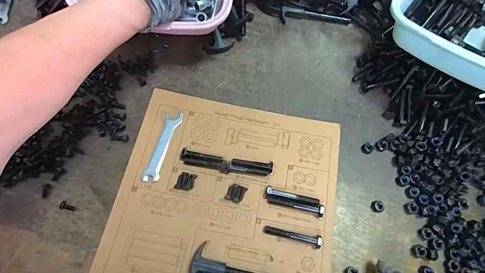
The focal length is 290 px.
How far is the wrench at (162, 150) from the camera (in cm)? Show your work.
Edge pixels: (179, 112), (151, 181)
Actual size parallel to the image plane ≈ 10.9 cm
Size in the image = sqrt((179 - 151)^2 + (181 - 112)^2) = 74 px
Distance from the camera = focal length * actual size / size in the image = 290 * 10.9 / 74 = 42.7 cm
